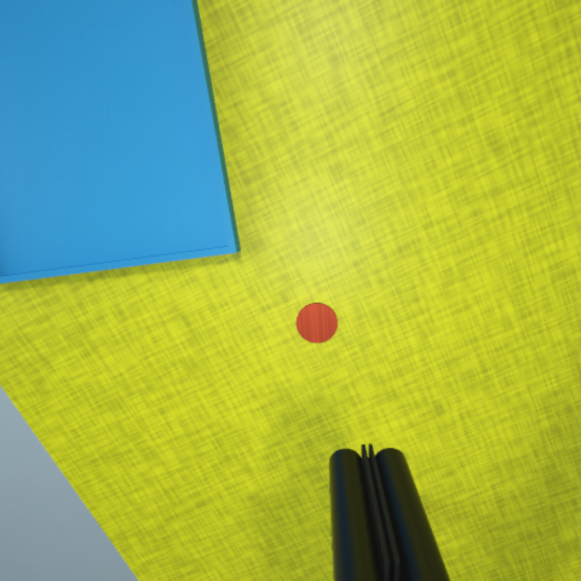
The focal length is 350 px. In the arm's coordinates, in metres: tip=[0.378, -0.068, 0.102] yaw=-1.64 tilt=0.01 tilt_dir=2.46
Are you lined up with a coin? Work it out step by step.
Coin: at (316, 322)
Spot straight below the gripper: (336, 308)
Error right in the image ≈ -0.012 m
Error up in the image ≈ -0.009 m
Image right, in the arm's axes = (cos(yaw), sin(yaw)) = (cos(-1.64), sin(-1.64)) = (-0.069, -0.998)
Image up, in the arm's axes = (-sin(yaw), cos(yaw)) = (0.998, -0.069)
Move = error right · image right + error up · image up = -0.012 · (-0.069, -0.998) + (-0.009) · (0.998, -0.069) = (-0.008, 0.013) m
Target = tip + move = (0.378, -0.068) + (-0.008, 0.013) = (0.370, -0.055) m
Distance to move = √((-0.008)² + 0.013²) = 0.015 m
Lined up (within 0.02 m)? 0.015 < 0.02, so yes
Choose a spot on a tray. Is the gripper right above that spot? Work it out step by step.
Tray: at (75, 136)
Spot straight below the gripper: (336, 308)
Error right in the image ≈ -0.143 m
Error up in the image ≈ 0.100 m
Image right, in the arm's axes = (cos(yaw), sin(yaw)) = (cos(-1.64), sin(-1.64)) = (-0.069, -0.998)
Image up, in the arm's axes = (-sin(yaw), cos(yaw)) = (0.998, -0.069)
Move = error right · image right + error up · image up = -0.143 · (-0.069, -0.998) + 0.100 · (0.998, -0.069) = (0.110, 0.136) m
Target = tip + move = (0.378, -0.068) + (0.110, 0.136) = (0.488, 0.068) m
Distance to move = √(0.110² + 0.136²) = 0.175 m
Lined up (within 0.02 m)? 0.175 ≥ 0.02, so no
